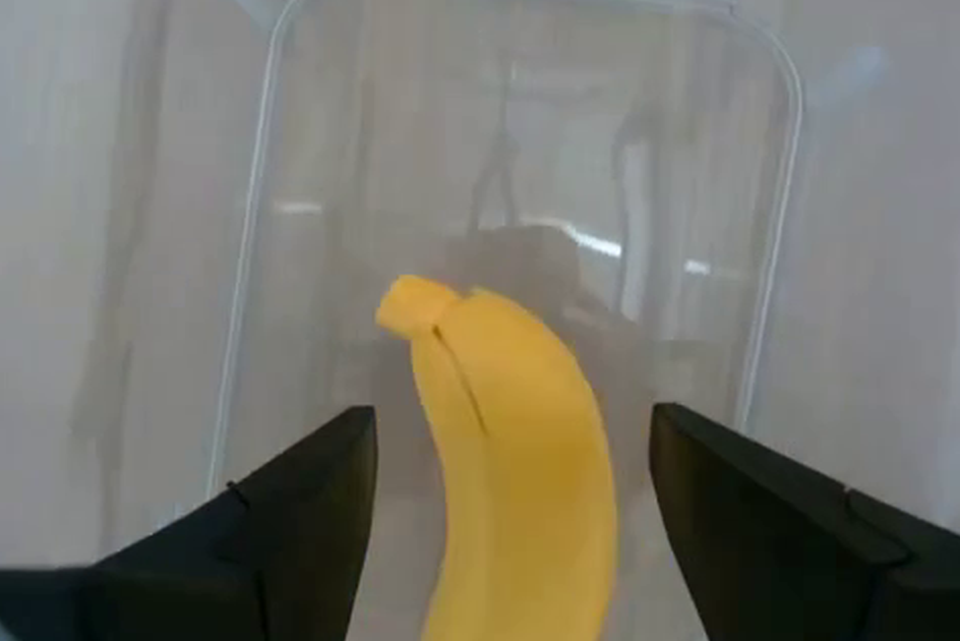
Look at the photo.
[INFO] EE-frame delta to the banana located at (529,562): right: 0.4cm; down: 2.4cm; back: 0.3cm
